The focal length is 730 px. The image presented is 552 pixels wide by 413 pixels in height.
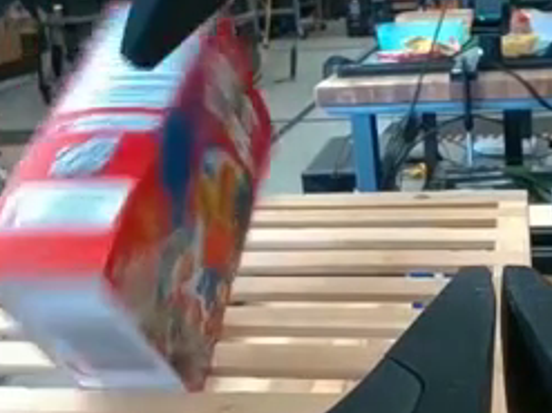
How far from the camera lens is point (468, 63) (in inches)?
63.40

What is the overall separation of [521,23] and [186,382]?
5.796ft

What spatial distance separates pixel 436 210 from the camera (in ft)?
1.203

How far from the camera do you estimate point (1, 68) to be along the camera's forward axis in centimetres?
623.0

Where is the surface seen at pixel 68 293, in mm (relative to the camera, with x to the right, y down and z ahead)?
(-53, 23, 207)

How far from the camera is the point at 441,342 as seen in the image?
0.076 metres

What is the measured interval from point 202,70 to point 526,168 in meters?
2.610

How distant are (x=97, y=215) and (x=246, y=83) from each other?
0.085 m

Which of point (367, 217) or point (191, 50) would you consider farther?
point (367, 217)

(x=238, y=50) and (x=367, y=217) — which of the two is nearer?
(x=238, y=50)

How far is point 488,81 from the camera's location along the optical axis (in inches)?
62.38

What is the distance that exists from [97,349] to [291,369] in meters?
0.060

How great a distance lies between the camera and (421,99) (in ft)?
5.355

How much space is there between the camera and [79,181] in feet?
0.705

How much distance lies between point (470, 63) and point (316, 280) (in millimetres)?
1418

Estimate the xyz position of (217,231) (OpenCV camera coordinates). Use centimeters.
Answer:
(-1.8, 0.8, 24.9)

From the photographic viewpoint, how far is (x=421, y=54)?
1.771 meters

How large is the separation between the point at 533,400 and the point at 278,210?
12.63 inches

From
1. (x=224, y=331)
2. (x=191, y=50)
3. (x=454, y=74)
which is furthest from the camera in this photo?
(x=454, y=74)

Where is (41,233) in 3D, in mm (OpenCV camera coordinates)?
(-60, 7, 208)

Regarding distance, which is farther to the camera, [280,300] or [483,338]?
[280,300]

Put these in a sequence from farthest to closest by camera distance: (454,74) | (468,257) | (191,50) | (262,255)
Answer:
(454,74), (262,255), (468,257), (191,50)

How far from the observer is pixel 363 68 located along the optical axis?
5.783ft
